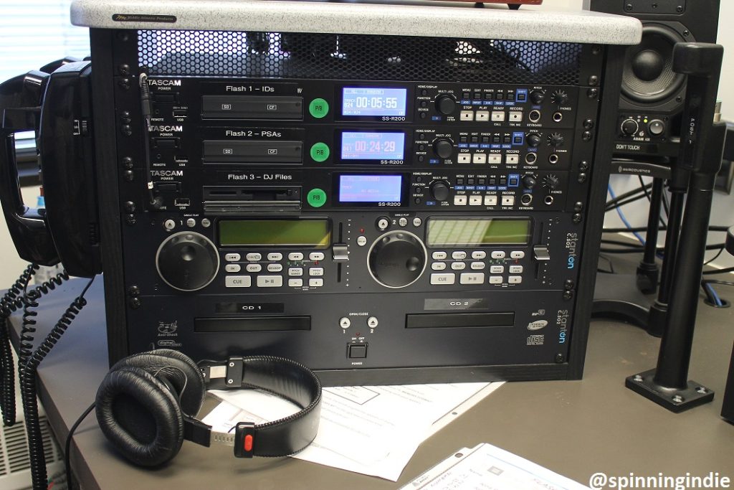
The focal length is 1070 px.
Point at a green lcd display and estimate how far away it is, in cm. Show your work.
Pixel: (275, 233)
Endpoints: (219, 232), (330, 233)
Apparent size = √((330 − 219)² + (233 − 232)²) = 111 px
True size ≈ 11.5 cm
Depth = focal length × true size ÷ apparent size = 1070 × 11.5 ÷ 111 = 110.9 cm
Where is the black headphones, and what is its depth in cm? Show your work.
Pixel: (179, 395)
Endpoints: (95, 406), (320, 404)
Apparent size = √((320 − 95)² + (406 − 404)²) = 225 px
True size ≈ 21.3 cm
Depth = focal length × true size ÷ apparent size = 1070 × 21.3 ÷ 225 = 101.3 cm
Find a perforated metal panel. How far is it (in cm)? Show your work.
Pixel: (358, 56)
Endpoints: (138, 52), (578, 63)
Apparent size = √((578 − 138)² + (63 − 52)²) = 440 px
True size ≈ 44.4 cm
Depth = focal length × true size ÷ apparent size = 1070 × 44.4 ÷ 440 = 108.0 cm
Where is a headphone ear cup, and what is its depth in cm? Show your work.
Pixel: (140, 416)
Endpoints: (110, 371), (168, 460)
Apparent size = √((168 − 110)² + (460 − 371)²) = 106 px
True size ≈ 10.0 cm
Depth = focal length × true size ÷ apparent size = 1070 × 10.0 ÷ 106 = 100.9 cm
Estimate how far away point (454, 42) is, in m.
1.090
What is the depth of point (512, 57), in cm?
110.0
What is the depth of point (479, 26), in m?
1.058
